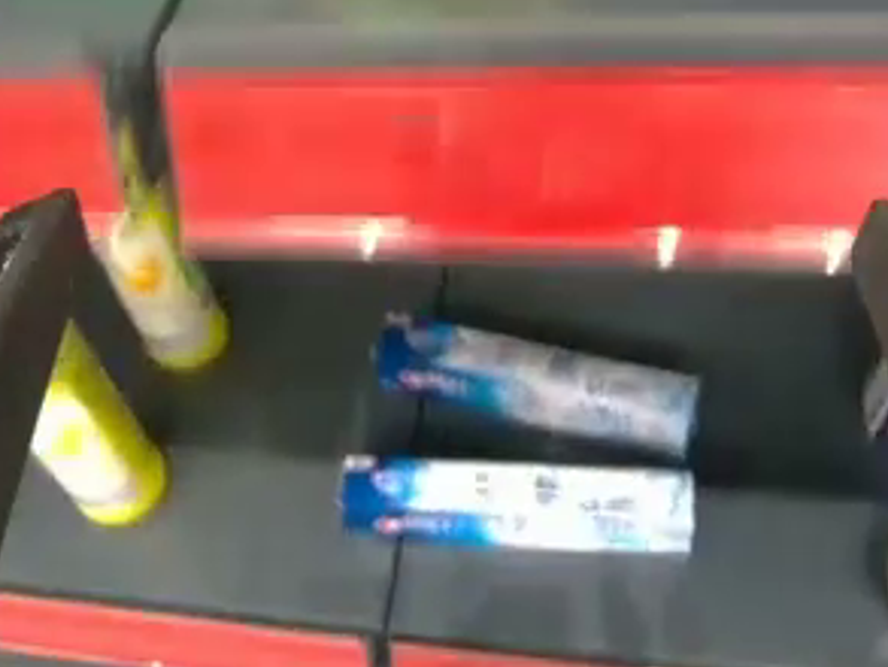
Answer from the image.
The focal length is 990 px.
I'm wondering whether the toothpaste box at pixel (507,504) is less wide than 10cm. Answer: Yes.
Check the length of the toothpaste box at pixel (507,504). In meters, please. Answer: 0.210m.
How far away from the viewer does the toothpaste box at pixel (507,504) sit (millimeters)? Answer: 599mm.
